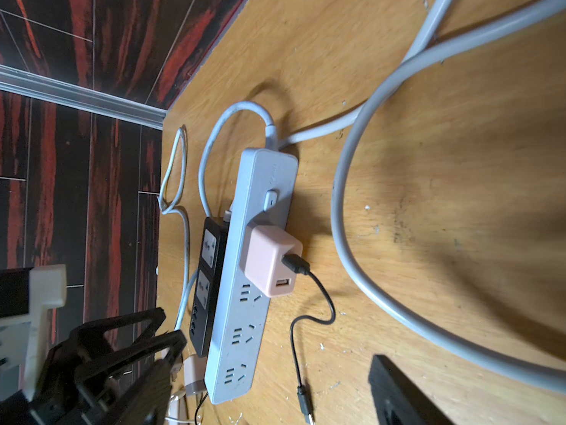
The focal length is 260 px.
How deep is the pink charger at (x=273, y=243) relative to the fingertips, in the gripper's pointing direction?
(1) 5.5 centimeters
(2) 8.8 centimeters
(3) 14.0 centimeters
2
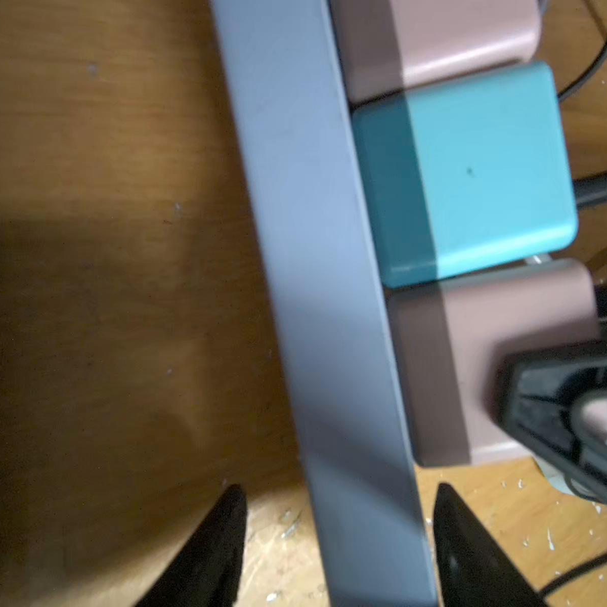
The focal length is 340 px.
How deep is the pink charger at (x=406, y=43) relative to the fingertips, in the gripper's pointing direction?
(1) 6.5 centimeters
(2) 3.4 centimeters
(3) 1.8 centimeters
2
